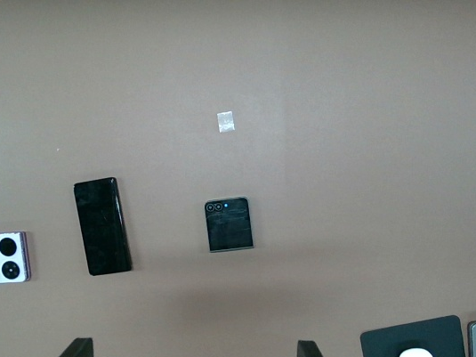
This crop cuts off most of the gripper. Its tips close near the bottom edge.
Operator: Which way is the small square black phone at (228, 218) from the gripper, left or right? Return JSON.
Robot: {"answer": "right"}
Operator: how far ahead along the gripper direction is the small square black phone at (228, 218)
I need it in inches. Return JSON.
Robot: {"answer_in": 15.6}
